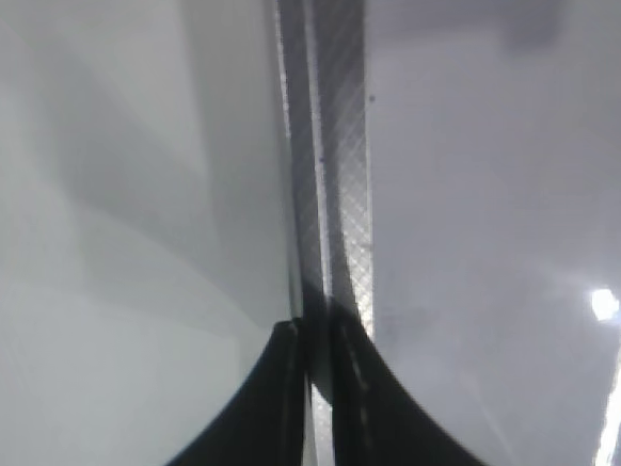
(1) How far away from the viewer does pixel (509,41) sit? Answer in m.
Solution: 0.136 m
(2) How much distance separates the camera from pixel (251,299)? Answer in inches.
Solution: 6.0 in
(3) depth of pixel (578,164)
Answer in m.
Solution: 0.154 m
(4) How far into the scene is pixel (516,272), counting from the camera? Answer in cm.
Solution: 16.8 cm
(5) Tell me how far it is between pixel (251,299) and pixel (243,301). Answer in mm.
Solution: 2 mm
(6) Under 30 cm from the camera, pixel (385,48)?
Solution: yes
